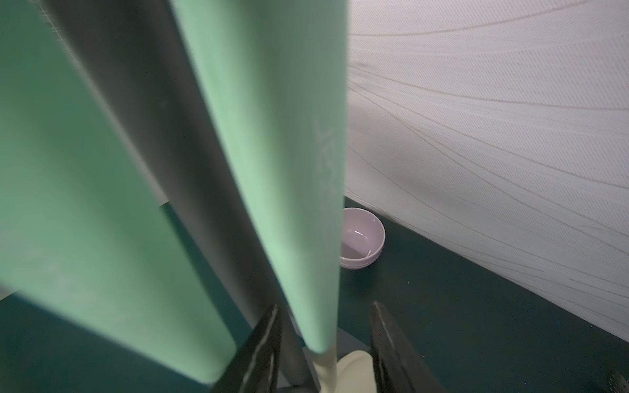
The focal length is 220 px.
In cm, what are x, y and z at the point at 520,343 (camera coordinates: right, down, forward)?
(29.5, 21.0, 32.7)

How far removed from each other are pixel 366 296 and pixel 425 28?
40.4 cm

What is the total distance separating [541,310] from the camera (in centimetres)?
35.9

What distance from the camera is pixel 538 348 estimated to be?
321 millimetres

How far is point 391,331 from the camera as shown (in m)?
0.077

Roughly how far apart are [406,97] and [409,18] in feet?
0.346

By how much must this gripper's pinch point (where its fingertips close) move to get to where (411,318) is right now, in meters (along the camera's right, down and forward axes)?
(0.146, 0.142, 0.264)

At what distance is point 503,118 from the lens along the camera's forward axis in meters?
0.307

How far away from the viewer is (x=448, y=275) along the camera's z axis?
0.411m

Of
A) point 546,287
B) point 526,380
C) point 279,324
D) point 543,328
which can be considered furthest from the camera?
point 546,287

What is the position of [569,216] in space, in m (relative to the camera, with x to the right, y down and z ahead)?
(0.342, 0.033, 0.303)

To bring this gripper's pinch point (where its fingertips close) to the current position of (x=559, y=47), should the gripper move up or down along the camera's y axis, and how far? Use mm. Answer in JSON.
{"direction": "up", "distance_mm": 199}

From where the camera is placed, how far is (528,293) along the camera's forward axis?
37.8 centimetres

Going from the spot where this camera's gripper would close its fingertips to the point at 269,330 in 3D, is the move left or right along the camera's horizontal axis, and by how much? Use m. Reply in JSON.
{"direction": "left", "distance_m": 0.019}

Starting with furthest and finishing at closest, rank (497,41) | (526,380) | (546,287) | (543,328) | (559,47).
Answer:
(546,287) > (543,328) > (526,380) > (497,41) > (559,47)

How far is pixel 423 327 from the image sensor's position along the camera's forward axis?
1.146 ft

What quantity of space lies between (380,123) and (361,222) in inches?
7.43

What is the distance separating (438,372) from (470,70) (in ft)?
1.295

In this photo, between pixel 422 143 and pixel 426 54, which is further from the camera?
pixel 422 143

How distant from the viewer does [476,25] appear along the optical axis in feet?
0.925

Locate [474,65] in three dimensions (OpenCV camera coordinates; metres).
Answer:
(0.210, -0.161, 0.302)

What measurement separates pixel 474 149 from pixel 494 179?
0.178 feet

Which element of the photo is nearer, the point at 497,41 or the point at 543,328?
the point at 497,41

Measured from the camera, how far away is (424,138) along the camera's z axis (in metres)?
0.399

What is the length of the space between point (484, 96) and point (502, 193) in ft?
0.479

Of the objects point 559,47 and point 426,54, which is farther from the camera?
point 426,54

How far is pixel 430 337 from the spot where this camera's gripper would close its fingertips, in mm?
336
